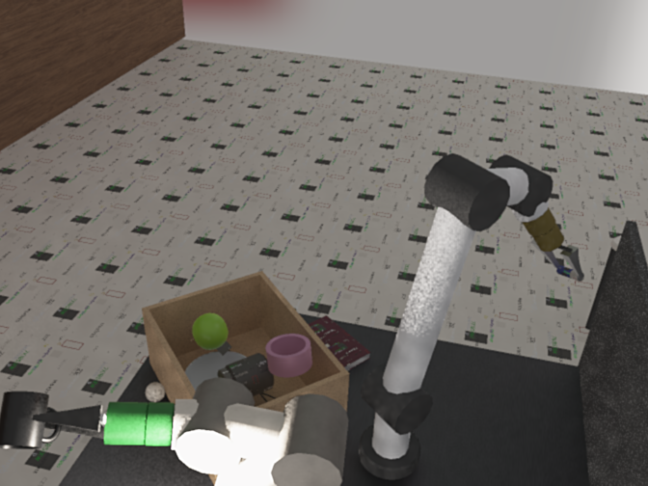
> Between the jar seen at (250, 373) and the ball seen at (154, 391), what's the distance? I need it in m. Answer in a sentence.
It comes to 0.23 m.
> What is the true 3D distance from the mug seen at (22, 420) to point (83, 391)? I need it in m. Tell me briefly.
Looks like 1.61 m.
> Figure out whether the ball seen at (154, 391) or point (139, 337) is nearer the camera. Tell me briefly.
Closer: the ball seen at (154, 391)
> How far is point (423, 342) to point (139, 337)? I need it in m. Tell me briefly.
About 1.87 m, straight-line.
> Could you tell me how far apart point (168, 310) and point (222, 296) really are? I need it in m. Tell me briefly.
Estimated: 0.13 m.
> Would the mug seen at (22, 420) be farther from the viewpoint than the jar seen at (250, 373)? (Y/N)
N
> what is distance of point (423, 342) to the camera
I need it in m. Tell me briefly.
Roughly 1.20 m.
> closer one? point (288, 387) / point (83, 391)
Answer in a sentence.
Point (288, 387) is closest.
